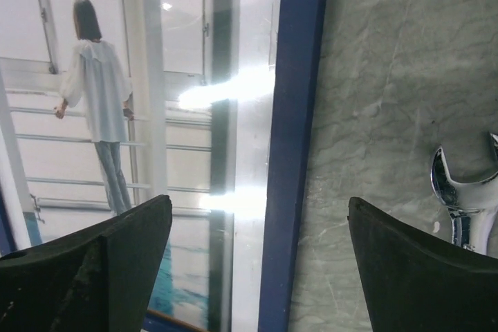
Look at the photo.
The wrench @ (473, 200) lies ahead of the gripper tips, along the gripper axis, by 9 mm.
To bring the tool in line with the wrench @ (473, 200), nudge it right.
